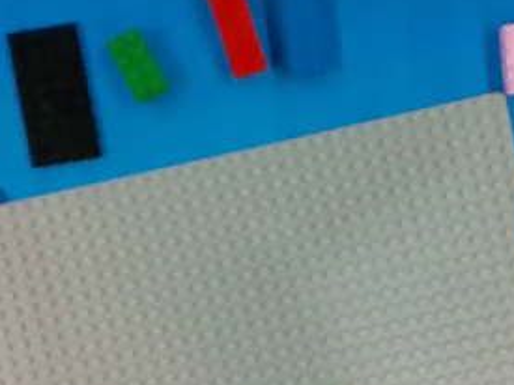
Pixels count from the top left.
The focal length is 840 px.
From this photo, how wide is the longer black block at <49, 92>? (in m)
0.03m
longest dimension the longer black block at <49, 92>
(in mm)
64mm
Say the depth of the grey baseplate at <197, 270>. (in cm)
40cm
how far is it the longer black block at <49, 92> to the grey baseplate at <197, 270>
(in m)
0.11m
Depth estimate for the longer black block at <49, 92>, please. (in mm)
403mm
